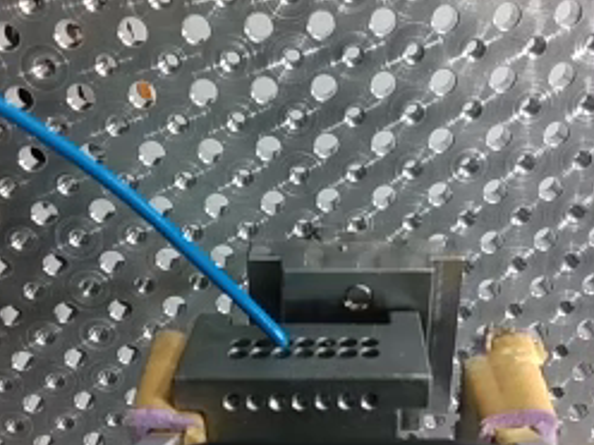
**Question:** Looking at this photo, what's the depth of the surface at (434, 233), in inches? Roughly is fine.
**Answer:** 11 inches

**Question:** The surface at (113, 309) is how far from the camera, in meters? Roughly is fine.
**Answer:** 0.28 meters

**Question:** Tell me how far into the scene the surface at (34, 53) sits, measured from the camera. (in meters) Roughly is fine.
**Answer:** 0.25 meters

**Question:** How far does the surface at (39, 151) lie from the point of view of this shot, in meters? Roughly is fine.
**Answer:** 0.26 meters

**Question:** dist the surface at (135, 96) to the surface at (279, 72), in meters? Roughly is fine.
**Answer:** 0.05 meters

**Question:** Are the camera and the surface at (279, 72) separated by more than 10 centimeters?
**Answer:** yes

